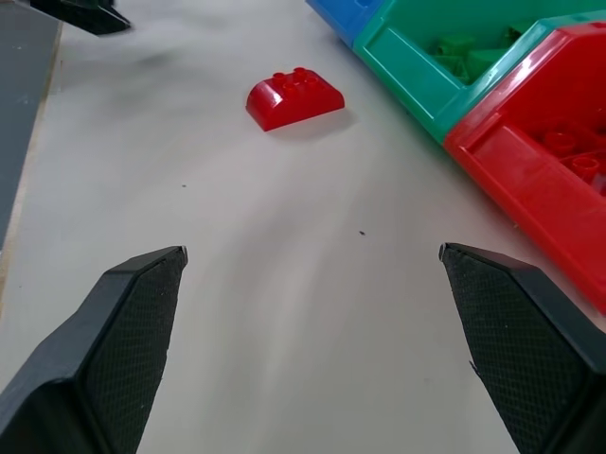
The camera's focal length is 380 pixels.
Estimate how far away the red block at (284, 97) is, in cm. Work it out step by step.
Real size: about 5.9 cm
Edge pixels: (247, 109), (329, 84)
Size in the image = sqrt((329 - 247)^2 + (109 - 84)^2) = 86 px
Distance from the camera = focal length * real size / size in the image = 380 * 5.9 / 86 = 26.1 cm
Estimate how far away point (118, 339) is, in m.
0.064
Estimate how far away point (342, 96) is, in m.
0.265
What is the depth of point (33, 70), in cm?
31.5
